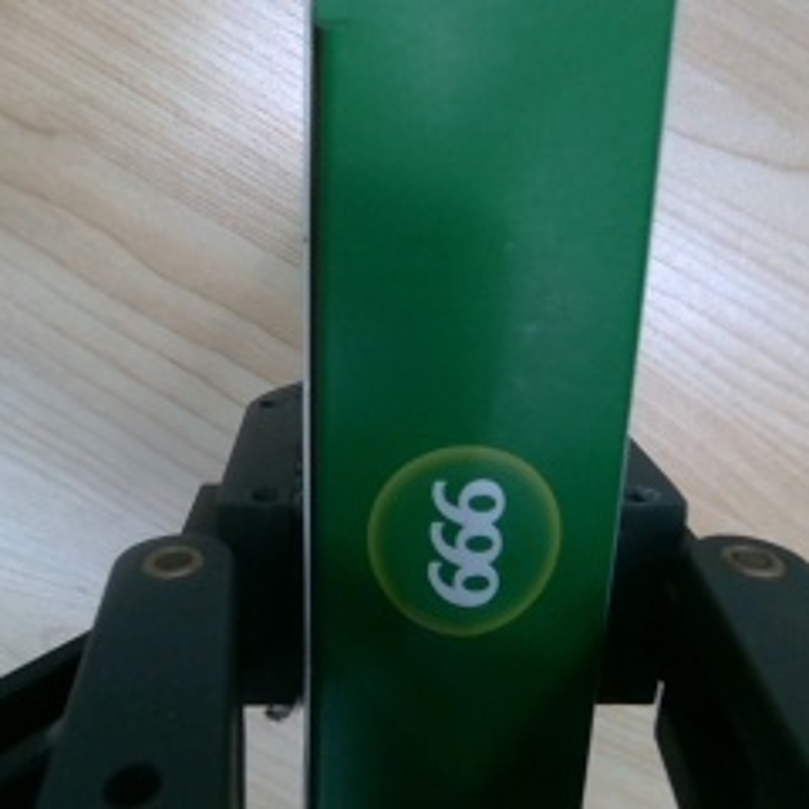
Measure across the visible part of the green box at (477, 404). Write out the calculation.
True size ~ 2.8 cm
Edge pixels: (310, 403), (626, 405)
Apparent size = sqrt((626 - 310)**2 + (405 - 403)**2) = 316 px
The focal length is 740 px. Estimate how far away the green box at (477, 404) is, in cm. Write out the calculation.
Depth = focal length * true size / apparent size = 740 * 2.8 / 316 = 6.6 cm
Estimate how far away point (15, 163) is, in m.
0.19
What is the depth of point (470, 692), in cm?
7.2
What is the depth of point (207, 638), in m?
0.06
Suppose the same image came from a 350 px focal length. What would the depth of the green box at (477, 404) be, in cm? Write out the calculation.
Depth = focal length * true size / apparent size = 350 * 2.8 / 316 = 3.1 cm
